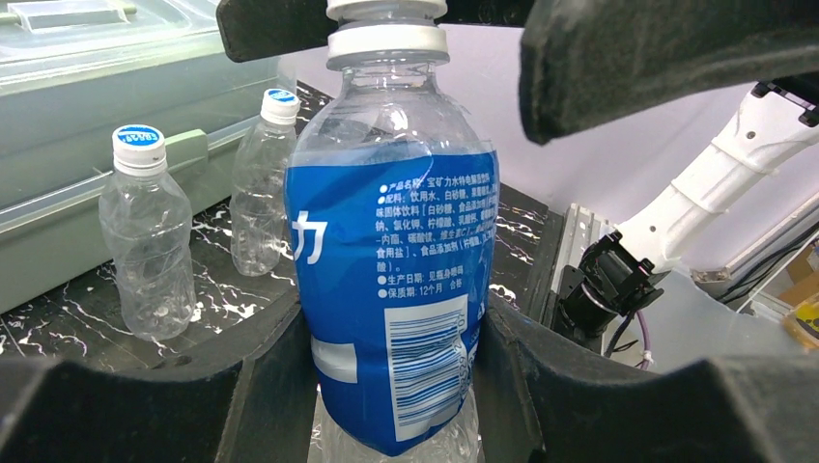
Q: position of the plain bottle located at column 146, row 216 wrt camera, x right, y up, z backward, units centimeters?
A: (-18.2, 1.4, -29.5)
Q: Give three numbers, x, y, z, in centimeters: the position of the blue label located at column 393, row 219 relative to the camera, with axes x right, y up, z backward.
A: (-0.2, 0.3, -8.8)
